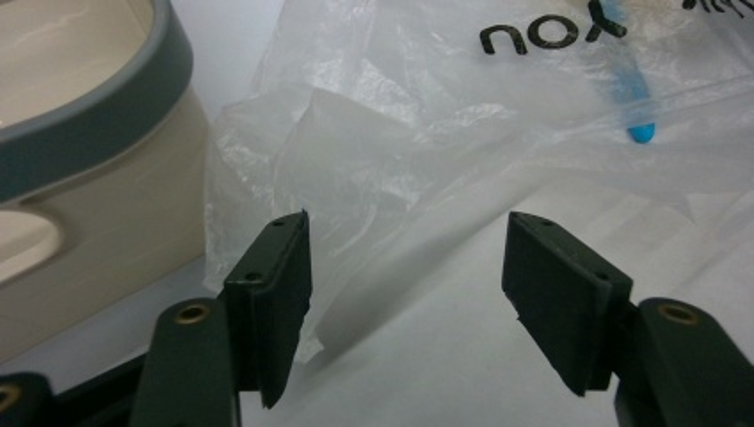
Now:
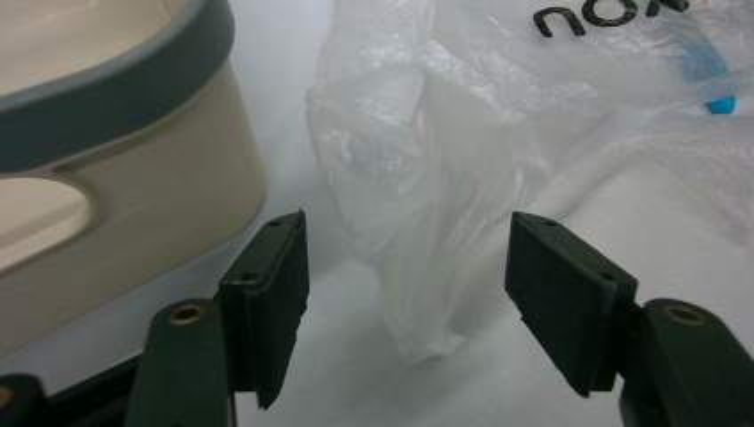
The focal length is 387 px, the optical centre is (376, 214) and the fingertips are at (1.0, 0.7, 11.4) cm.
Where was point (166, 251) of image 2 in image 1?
[139, 269]
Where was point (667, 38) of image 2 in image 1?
[601, 63]
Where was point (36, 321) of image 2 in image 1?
[14, 339]
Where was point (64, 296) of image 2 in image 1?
[41, 315]
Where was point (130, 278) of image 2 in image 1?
[106, 295]
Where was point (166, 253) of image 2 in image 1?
[140, 270]
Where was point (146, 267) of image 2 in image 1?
[121, 284]
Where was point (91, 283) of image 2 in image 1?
[67, 302]
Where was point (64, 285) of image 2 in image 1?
[40, 305]
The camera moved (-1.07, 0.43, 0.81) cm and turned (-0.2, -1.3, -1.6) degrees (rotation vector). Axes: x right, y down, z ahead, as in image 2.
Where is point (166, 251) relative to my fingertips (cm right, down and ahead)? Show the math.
In image 1: (139, 269)
Lens distortion: small
Without the rotation = (139, 269) rotated by (0.2, 1.3, 1.6) degrees = (150, 260)
Parallax in x = 150 − 166 = -16 px
Pixels from centre = 150 − 376 = -226 px
Depth = (focal length × move right − pixels from centre × move ahead) ÷ parallax = (387 × (-1.07) − (-226) × 0.81) ÷ (-16) = (-414.09 − (-183.06)) ÷ (-16) = -231.03 ÷ (-16) = 14.4 cm
Right of the camera = (x − centre x) × depth ÷ focal length = (166 − 376) × 14.4 ÷ 387 = -7.8 cm
Down from the camera = (y − centre y) × depth ÷ focal length = (251 − 214) × 14.4 ÷ 387 = 1.4 cm
Offset = (right, down, depth) − fingertips = (-7.8, 1.4, 14.4) − (1.0, 0.7, 11.4) = (-8.8, 0.7, 3.0) cm
If I closed now, would that point be between the fingertips? no
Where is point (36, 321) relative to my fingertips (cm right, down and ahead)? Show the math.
In image 1: (14, 339)
Lens distortion: small, but the point shifts too little to triangulate reliably
Depth ≈ 12.9 cm
Right of the camera ≈ -11.5 cm
Down from the camera ≈ 3.6 cm
Offset = (right, down, depth) − fingertips = (-11.5, 3.6, 12.9) − (1.0, 0.7, 11.4) = (-12.5, 2.9, 1.5) cm
If I closed now, would that point be between the fingertips? no
